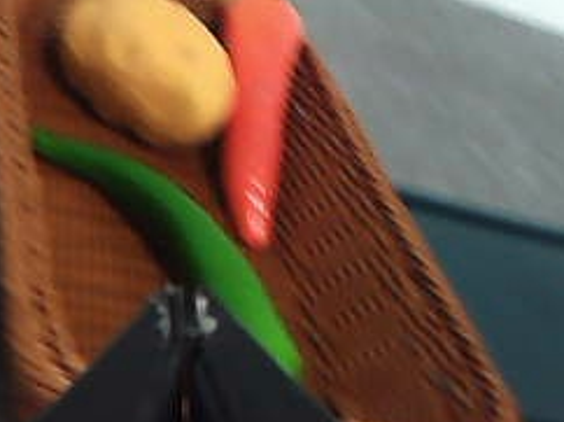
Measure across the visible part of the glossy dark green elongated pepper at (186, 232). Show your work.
Actual span ≈ 2.6 cm
Endpoints: (164, 258), (206, 211)
Span in pixels = √((206 - 164)² + (258 - 211)²) = 63 px
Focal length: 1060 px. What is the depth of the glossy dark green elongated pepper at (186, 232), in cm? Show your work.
Distance = focal length × actual span / span in pixels = 1060 × 2.6 / 63 = 43.7 cm
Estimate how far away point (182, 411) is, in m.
0.12
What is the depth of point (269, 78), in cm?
51.2
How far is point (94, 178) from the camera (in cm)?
46.1
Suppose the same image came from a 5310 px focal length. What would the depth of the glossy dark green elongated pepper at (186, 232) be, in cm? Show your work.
Distance = focal length × actual span / span in pixels = 5310 × 2.6 / 63 = 219.1 cm
